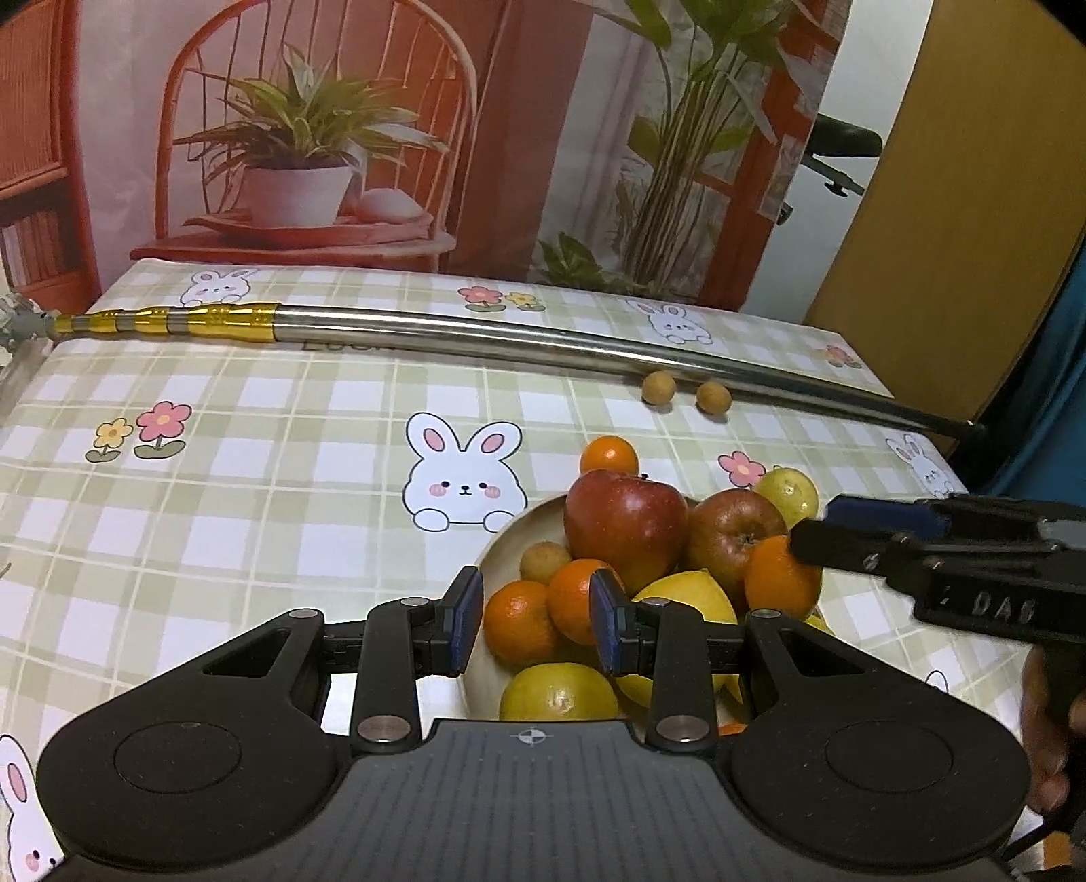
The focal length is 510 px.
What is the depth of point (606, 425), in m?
0.347
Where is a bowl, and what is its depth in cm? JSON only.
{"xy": [506, 550], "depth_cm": 23.3}
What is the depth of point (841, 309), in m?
0.605
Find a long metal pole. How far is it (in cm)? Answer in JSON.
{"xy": [544, 340], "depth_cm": 36.5}
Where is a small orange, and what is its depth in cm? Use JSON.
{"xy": [609, 455], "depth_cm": 28.5}
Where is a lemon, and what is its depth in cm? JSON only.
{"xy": [560, 693], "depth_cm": 16.8}
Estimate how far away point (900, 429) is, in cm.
45.8
